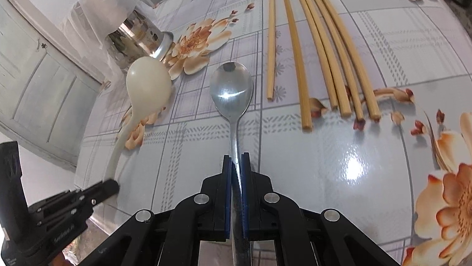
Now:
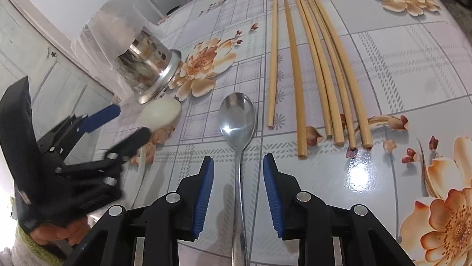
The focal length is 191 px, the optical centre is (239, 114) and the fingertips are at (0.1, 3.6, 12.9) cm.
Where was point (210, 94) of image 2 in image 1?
[203, 71]
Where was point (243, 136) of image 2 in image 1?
[241, 103]
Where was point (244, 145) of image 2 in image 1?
[240, 115]
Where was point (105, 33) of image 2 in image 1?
[96, 11]
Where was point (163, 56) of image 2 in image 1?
[155, 37]
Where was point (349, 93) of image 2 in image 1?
[352, 66]
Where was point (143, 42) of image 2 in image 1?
[135, 22]
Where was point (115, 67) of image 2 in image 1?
[105, 46]
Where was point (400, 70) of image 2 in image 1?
[401, 46]
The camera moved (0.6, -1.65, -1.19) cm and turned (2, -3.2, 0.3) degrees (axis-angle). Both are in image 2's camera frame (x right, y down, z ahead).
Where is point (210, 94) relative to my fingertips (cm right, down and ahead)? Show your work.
In image 1: (203, 71)
Lens distortion: small
Corrected for the turn = (203, 71) rotated by (-2, 3.2, -0.3) degrees = (214, 78)
Disparity in y = 78 - 94 = -16 px
Pixels from centre = 78 - 114 = -36 px
Depth = (focal length × move down - pixels from centre × move ahead) / disparity = (191 × (-1.65) - (-36) × (-1.19)) / (-16) = (-315.15 - 42.84) / (-16) = -357.99 / (-16) = 22.4 cm
Right of the camera = (x - centre x) × depth / focal length = (210 - 239) × 22.4 / 191 = -3.4 cm
Down from the camera = (y - centre y) × depth / focal length = (94 - 114) × 22.4 / 191 = -2.3 cm
From the fingertips = (right, down, depth) - fingertips = (-3.4, -2.3, 22.4) - (0.1, 3.6, 12.9) = (-3.5, -5.9, 9.5) cm
Is that point where the fingertips would close? no
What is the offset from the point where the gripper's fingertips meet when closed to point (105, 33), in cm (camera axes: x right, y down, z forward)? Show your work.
In image 1: (96, 11)
Lens distortion: too large to triangulate
Depth by eye ≈ 19.1 cm
Right of the camera ≈ -17.9 cm
Down from the camera ≈ -10.8 cm
From the fingertips = (right, down, depth) - fingertips = (-17.9, -10.8, 19.1) - (0.1, 3.6, 12.9) = (-18.0, -14.4, 6.2) cm
Is that point where the fingertips would close? no
